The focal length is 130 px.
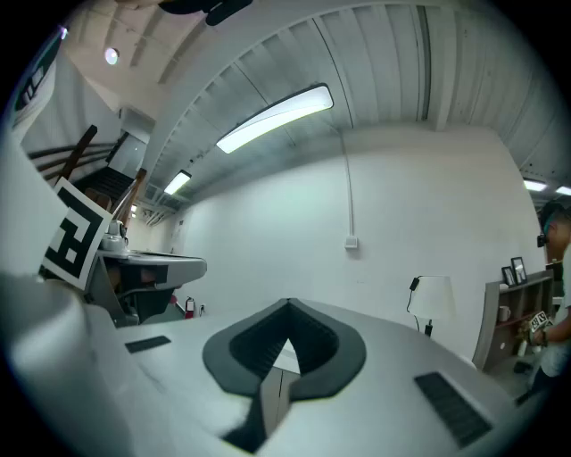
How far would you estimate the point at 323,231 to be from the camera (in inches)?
39.66

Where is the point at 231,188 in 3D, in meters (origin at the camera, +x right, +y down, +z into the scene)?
(-0.839, -0.635, 1.889)

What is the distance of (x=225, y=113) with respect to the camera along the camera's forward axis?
1118mm

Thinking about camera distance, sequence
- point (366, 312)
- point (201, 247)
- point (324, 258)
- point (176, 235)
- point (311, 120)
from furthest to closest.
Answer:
point (176, 235)
point (201, 247)
point (311, 120)
point (324, 258)
point (366, 312)

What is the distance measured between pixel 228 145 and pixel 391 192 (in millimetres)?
1489

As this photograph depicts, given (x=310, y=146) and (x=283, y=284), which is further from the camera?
(x=310, y=146)

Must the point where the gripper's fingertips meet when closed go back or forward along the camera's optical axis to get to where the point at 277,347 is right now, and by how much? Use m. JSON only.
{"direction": "back", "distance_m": 0.021}

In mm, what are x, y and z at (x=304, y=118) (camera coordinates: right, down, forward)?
(181, -1187, 1170)

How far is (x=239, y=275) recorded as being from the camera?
1.32 metres

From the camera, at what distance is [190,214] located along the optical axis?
8.324 ft

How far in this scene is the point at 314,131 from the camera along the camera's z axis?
1.31 meters

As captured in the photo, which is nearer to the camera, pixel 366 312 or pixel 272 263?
pixel 366 312

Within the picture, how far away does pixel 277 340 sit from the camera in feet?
0.28

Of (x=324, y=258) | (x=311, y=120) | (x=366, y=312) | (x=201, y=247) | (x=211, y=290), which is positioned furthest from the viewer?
(x=201, y=247)

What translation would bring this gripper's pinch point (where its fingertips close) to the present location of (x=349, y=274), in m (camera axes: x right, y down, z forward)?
(0.417, 0.235, 0.722)

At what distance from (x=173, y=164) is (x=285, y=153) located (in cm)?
201.6

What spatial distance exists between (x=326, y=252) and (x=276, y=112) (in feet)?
3.69

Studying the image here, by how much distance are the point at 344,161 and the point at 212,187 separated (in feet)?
7.48

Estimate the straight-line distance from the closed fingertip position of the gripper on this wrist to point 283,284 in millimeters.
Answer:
1014

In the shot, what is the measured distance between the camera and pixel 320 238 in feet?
3.29

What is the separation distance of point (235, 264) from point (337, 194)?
1239 millimetres

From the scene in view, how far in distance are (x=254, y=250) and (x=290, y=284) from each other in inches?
19.88

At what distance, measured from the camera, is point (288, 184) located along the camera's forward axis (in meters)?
1.33

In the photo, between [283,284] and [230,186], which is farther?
[230,186]

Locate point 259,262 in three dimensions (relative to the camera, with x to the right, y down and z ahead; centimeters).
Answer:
(-26.6, 29.9, 123.4)

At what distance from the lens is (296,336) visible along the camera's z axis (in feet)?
0.29

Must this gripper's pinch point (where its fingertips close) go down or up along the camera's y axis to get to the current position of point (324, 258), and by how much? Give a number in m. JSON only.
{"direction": "down", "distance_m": 0.145}
